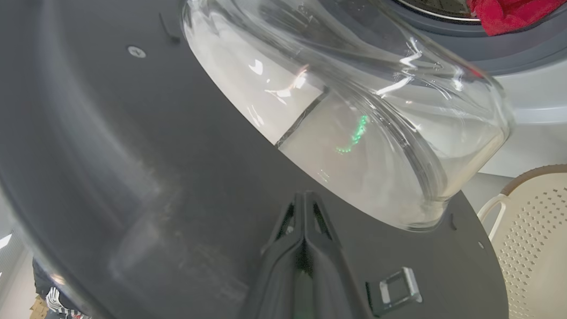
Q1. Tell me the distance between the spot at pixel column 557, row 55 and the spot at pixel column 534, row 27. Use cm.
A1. Roughly 4.6 cm.

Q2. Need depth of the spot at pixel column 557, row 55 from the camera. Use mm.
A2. Roughly 271 mm.

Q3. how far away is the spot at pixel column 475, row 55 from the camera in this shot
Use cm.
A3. Roughly 33.8 cm.

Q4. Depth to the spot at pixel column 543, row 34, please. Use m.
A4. Roughly 0.280 m.

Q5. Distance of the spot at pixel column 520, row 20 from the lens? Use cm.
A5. Roughly 29.6 cm.

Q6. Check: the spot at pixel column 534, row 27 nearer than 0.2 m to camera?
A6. Nope.

